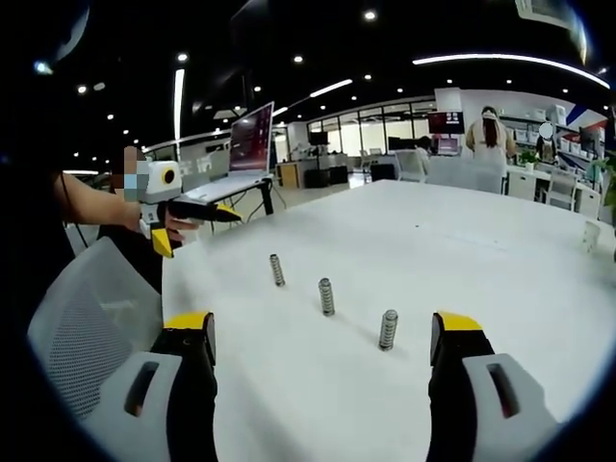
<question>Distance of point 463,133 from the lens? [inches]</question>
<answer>100.0 inches</answer>
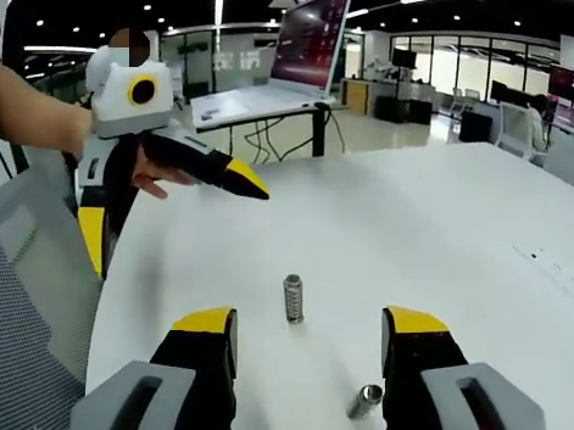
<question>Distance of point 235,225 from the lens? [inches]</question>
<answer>14.8 inches</answer>
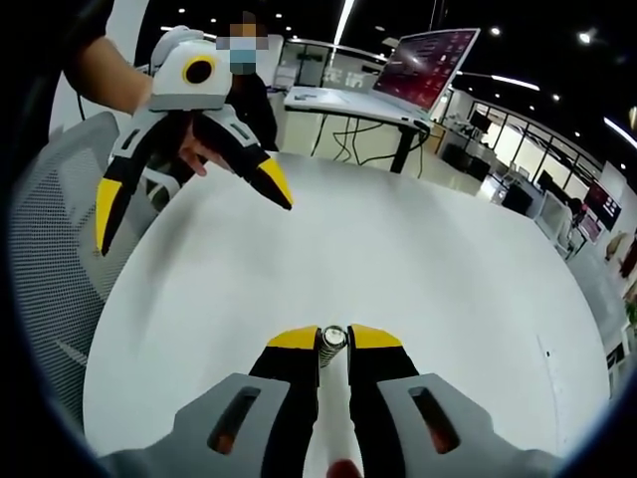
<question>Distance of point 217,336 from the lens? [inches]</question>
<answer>5.5 inches</answer>
